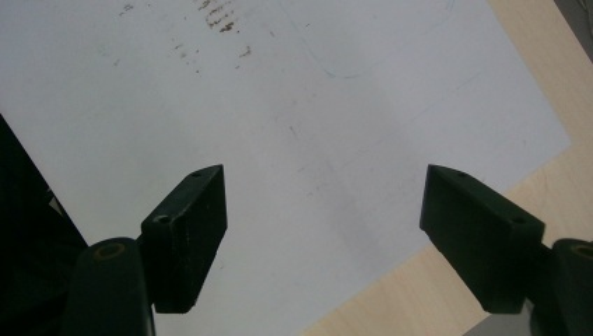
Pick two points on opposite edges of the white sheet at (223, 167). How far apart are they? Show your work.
Actual span ≈ 52.5 cm
Opposite edges: (37, 167), (536, 167)
Apparent span = 536 - 37 = 499 px
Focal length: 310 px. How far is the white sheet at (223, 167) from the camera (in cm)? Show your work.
Distance = focal length · actual span / apparent span = 310 · 52.5 / 499 = 32.6 cm
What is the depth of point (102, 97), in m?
0.31
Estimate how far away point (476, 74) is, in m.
0.33
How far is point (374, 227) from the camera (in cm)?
32.0
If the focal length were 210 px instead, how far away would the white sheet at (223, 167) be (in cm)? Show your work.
Distance = focal length · actual span / apparent span = 210 · 52.5 / 499 = 22.1 cm
